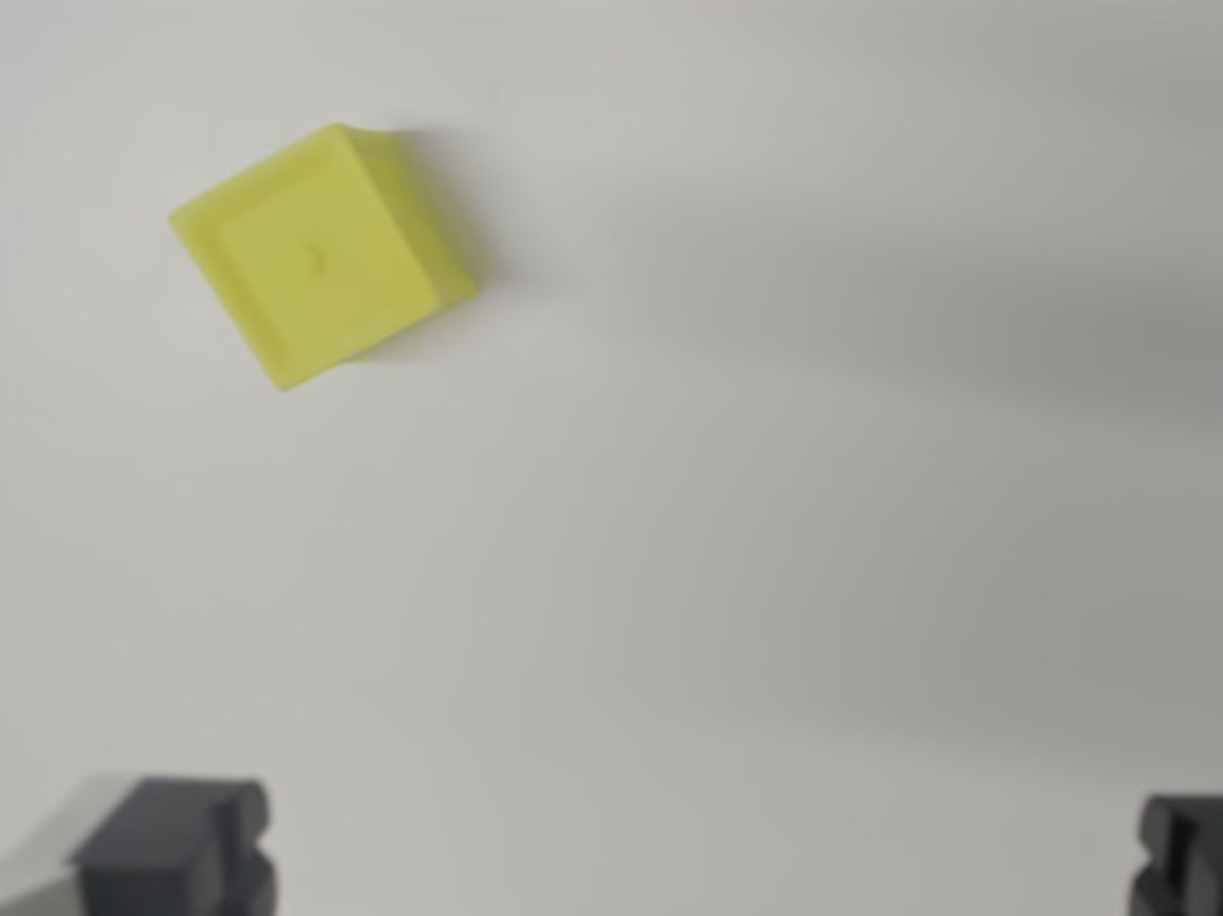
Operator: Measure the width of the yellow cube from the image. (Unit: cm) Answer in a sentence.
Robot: The physical width of the yellow cube comes out to 6.6 cm.
